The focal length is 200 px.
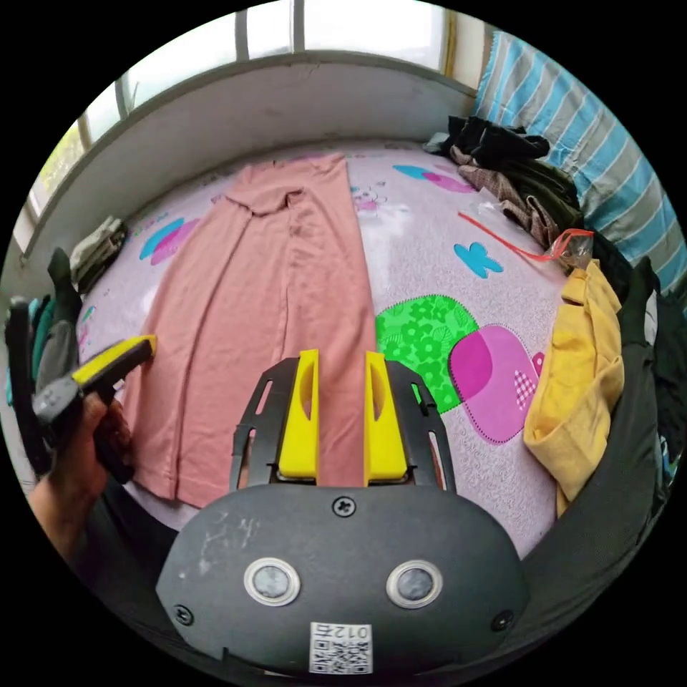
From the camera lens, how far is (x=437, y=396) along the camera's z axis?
0.20 metres

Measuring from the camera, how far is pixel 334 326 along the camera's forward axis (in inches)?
8.51

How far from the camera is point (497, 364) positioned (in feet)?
0.68

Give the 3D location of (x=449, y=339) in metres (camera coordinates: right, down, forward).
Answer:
(0.128, -0.012, 0.219)

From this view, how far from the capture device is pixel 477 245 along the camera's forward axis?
299 mm

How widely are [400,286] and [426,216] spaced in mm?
220

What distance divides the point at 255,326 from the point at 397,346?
0.17 meters

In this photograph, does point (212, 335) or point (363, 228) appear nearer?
point (212, 335)

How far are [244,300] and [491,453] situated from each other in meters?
0.35

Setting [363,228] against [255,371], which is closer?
[255,371]

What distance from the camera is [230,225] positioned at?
313 millimetres

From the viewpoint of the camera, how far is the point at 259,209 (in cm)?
32.7

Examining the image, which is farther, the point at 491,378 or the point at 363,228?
the point at 363,228

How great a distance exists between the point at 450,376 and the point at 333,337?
136 mm

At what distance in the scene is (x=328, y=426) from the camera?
0.575 feet

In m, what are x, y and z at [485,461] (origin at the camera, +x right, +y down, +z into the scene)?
(0.155, 0.121, 0.163)

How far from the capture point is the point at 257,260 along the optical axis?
269 millimetres

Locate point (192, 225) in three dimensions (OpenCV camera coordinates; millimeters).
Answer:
(-364, -299, 342)

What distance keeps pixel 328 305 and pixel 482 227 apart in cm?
40.9

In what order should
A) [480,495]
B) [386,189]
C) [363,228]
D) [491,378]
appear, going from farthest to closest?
[386,189] > [363,228] > [491,378] > [480,495]

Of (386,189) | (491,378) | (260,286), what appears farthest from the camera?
(386,189)

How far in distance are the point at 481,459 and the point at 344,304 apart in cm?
23.5

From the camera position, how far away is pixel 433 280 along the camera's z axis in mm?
258
